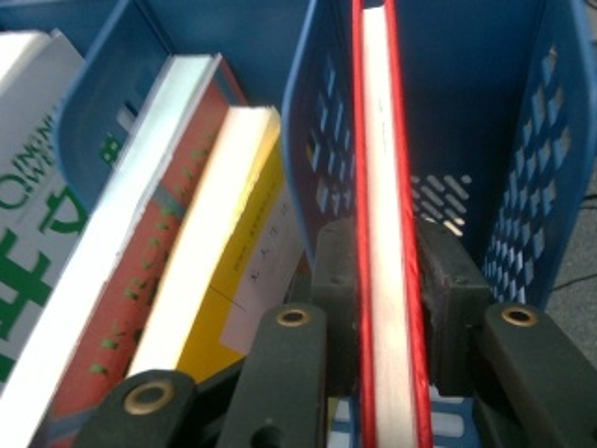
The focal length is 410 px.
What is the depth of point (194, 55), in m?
0.189
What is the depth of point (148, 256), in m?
0.153
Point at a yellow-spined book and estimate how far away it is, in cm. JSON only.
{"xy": [236, 251], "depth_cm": 16.5}
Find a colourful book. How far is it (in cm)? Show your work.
Pixel: (88, 331)
Endpoints: (81, 239), (159, 277)
Apparent size = √((159 - 81)² + (277 - 239)²) = 87 px
Actual size ≈ 3.0 cm
Depth = focal length × actual size / apparent size = 410 × 3.0 / 87 = 14.1 cm
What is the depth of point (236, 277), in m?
0.168
